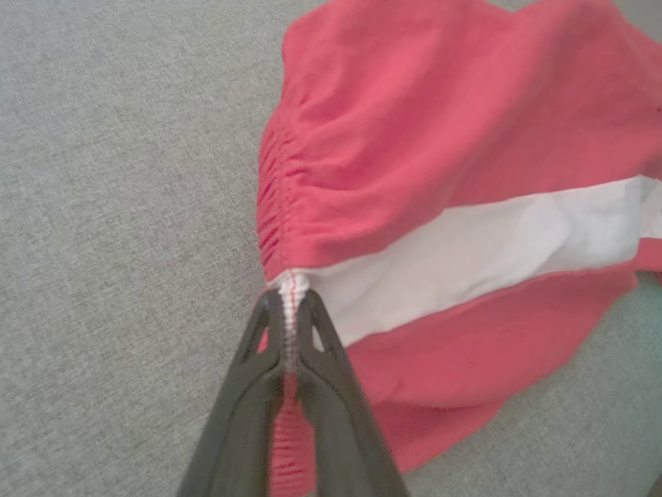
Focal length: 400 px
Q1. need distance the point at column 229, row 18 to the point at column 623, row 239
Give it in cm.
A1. 24.4 cm

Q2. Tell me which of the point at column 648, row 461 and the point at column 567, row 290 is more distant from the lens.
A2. the point at column 648, row 461

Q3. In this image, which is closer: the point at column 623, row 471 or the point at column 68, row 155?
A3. the point at column 68, row 155

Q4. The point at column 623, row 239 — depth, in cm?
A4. 17.2 cm

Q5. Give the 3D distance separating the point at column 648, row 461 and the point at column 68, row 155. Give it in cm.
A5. 31.0 cm

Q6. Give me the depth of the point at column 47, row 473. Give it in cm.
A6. 11.1 cm

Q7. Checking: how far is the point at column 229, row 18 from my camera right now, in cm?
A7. 24.2 cm

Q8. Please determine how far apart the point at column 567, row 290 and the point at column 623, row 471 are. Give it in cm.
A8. 9.7 cm

